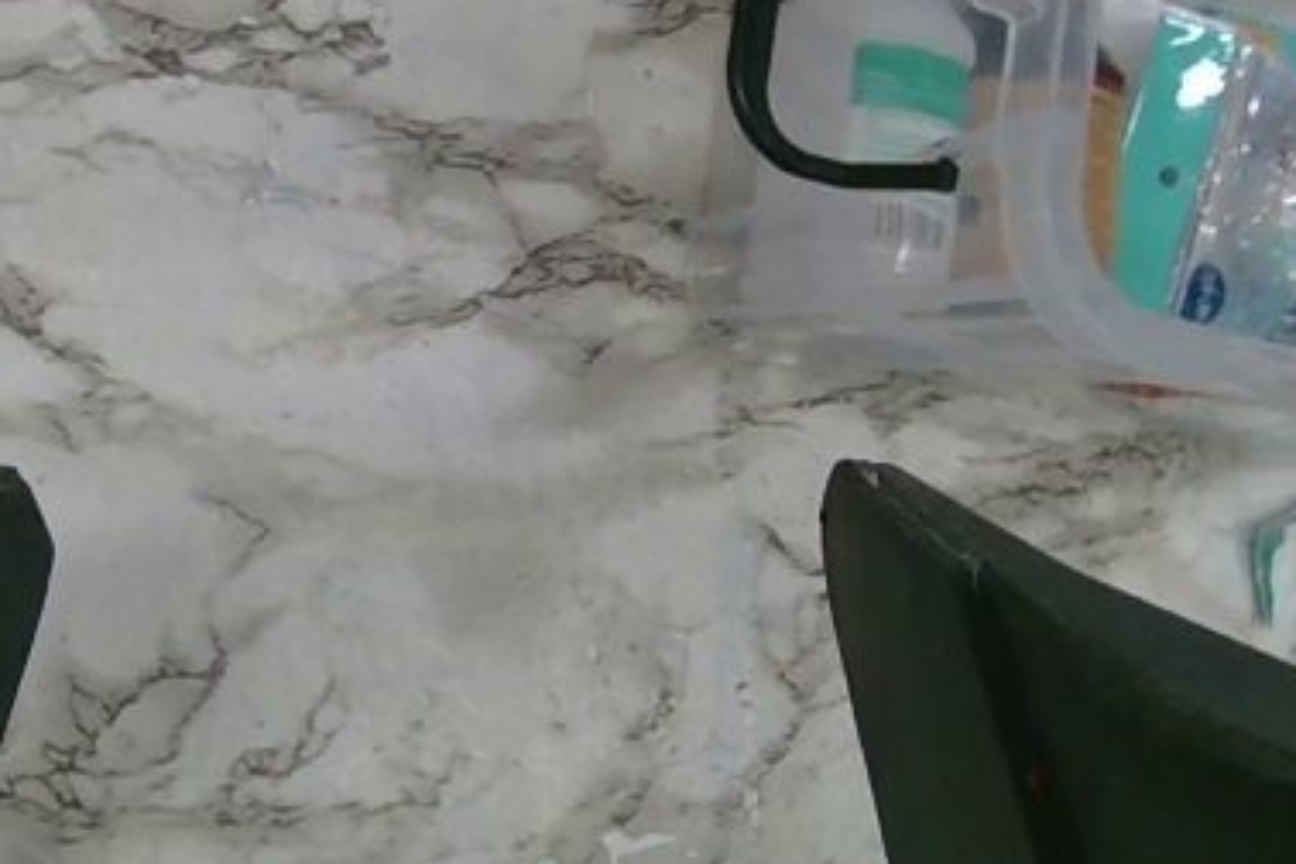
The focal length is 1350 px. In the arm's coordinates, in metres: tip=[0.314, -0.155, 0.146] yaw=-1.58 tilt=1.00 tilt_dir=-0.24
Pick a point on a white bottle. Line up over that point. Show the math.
White bottle: at (876, 49)
Spot straight below the gripper: (235, 472)
Offset right in the image ~ 0.127 m
Offset up in the image ~ 0.088 m
Image right, in the arm's axes = (cos(yaw), sin(yaw)) = (cos(-1.58), sin(-1.58)) = (-0.009, -1.000)
Image up, in the arm's axes = (-sin(yaw), cos(yaw)) = (1.000, -0.009)
Move = offset right * image right + offset up * image up = 0.127 * (-0.009, -1.000) + 0.088 * (1.000, -0.009) = (0.087, -0.128) m
Goal = tip + move = (0.314, -0.155) + (0.087, -0.128) = (0.401, -0.283) m
Distance to move = sqrt(0.087**2 + (-0.128)**2) = 0.155 m
Lined up to begin with (within 0.02 m)? 0.155 >= 0.02, so no
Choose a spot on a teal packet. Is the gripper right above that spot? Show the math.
Teal packet: at (1280, 204)
Spot straight below the gripper: (235, 472)
Offset right in the image ~ 0.243 m
Offset up in the image ~ 0.061 m
Image right, in the arm's axes = (cos(yaw), sin(yaw)) = (cos(-1.58), sin(-1.58)) = (-0.009, -1.000)
Image up, in the arm's axes = (-sin(yaw), cos(yaw)) = (1.000, -0.009)
Move = offset right * image right + offset up * image up = 0.243 * (-0.009, -1.000) + 0.061 * (1.000, -0.009) = (0.059, -0.244) m
Goal = tip + move = (0.314, -0.155) + (0.059, -0.244) = (0.373, -0.399) m
Distance to move = sqrt(0.059**2 + (-0.244)**2) = 0.251 m
Lined up (within 0.02 m)? 0.251 >= 0.02, so no
